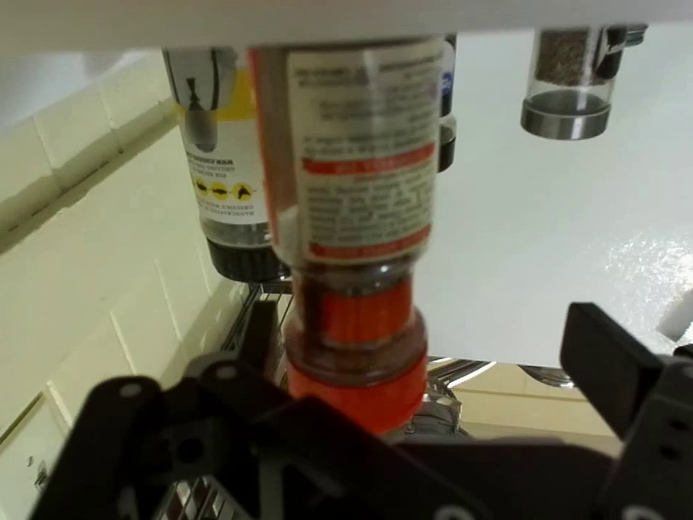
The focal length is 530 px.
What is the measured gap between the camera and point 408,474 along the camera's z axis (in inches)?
3.00

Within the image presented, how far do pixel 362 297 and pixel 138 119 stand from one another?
1.352 ft

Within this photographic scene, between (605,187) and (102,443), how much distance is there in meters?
0.817

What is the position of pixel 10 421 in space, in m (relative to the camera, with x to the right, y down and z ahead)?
(-0.213, 0.102, 0.324)

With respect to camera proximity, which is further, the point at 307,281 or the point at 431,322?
the point at 431,322

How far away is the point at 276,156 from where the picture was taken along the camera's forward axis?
11.3 centimetres

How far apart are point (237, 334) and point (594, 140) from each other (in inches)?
21.89

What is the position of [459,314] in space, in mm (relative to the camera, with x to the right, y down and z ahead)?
(200, 97, 955)

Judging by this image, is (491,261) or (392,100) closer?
(392,100)

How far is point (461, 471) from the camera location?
0.088 m

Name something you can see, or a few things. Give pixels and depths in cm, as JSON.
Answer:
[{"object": "red-capped bottle", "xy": [365, 167], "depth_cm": 10.8}]

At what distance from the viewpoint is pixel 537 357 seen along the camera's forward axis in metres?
0.965

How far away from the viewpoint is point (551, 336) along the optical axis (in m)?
0.935

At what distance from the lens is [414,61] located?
101 mm

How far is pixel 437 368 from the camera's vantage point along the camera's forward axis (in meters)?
1.021

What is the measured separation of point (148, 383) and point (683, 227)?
861 mm

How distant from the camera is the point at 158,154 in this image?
0.469 m

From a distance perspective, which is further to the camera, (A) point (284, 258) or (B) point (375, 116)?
(A) point (284, 258)
